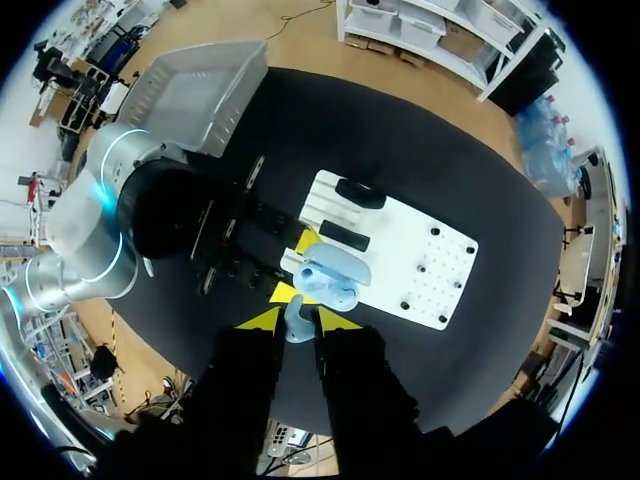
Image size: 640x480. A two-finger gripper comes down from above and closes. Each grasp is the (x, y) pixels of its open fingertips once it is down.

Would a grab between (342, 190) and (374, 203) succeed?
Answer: No

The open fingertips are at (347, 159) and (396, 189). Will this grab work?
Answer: No

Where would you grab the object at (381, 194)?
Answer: [[352, 212], [364, 181]]

